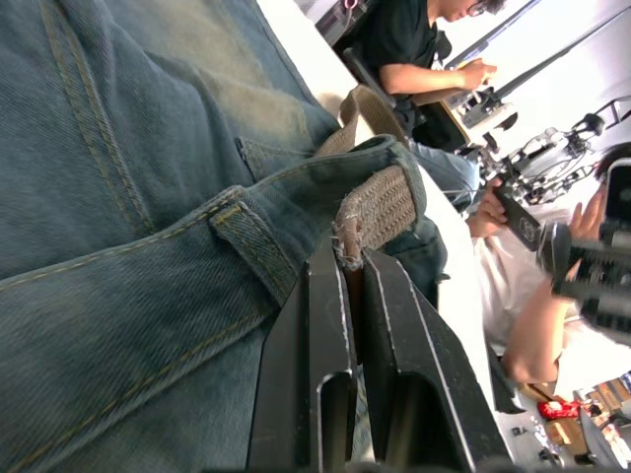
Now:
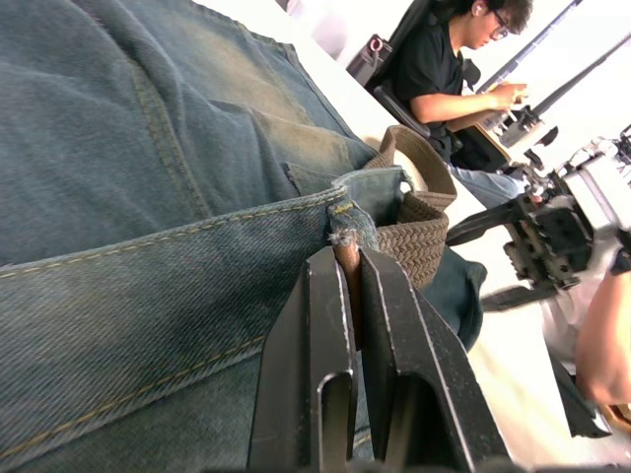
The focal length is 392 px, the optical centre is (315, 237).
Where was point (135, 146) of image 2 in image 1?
[42, 115]
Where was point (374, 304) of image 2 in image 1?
on the gripper
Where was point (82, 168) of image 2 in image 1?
out of view
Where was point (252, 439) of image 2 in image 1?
on the gripper
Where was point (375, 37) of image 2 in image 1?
out of view
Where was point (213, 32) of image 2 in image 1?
out of view
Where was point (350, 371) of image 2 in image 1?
on the gripper
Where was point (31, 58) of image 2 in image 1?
out of view
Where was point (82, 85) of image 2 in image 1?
out of view
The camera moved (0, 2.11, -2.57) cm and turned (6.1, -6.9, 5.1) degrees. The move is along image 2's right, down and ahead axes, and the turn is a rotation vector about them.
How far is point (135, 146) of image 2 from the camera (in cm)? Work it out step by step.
In image 1: (42, 115)
Lens distortion: small
Without the rotation = (42, 115) rotated by (-6.1, 6.9, -5.1) degrees = (105, 187)
Disparity in y = 187 - 146 = 41 px
Pixels from centre = 187 - 237 = -50 px
Depth = (focal length · move down - pixels from centre · move ahead) / disparity = (392 · 2.11 - (-50) · (-2.57)) / 41 = (827.12 - 128.5) / 41 = 698.62 / 41 = 17.0 cm
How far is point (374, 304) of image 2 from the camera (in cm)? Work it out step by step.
In image 1: it moves with the camera, so can't triangulate
Depth ≈ 7.3 cm
